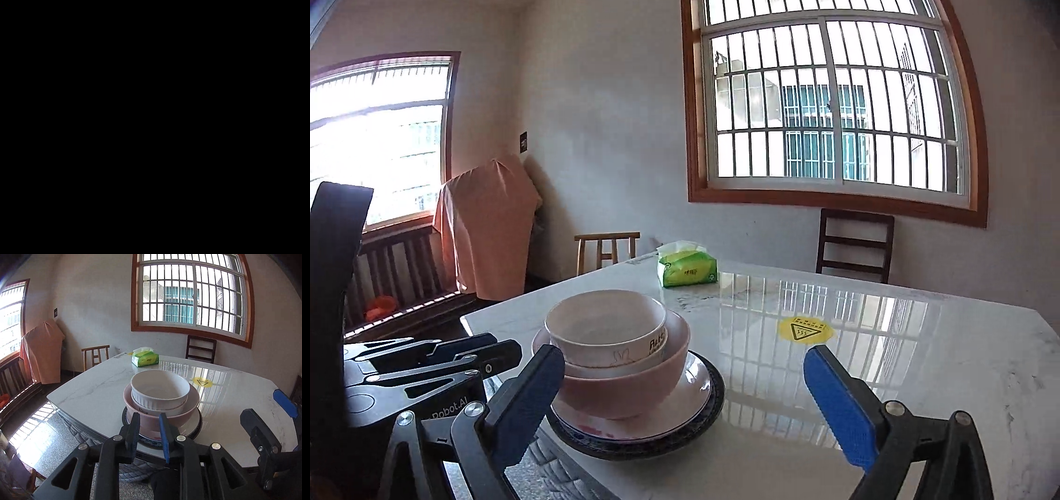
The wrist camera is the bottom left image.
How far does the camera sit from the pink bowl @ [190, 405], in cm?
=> The pink bowl @ [190, 405] sits about 20.1 cm away.
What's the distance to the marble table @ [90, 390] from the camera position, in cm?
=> Looks like 41.1 cm.
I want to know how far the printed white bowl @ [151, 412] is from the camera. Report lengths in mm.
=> Roughly 185 mm from the viewpoint.
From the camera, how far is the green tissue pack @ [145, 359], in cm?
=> I'd say 60.5 cm.
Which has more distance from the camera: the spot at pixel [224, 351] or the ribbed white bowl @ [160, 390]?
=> It's the spot at pixel [224, 351].
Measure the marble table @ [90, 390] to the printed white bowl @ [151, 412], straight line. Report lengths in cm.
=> I'd say 32.3 cm.
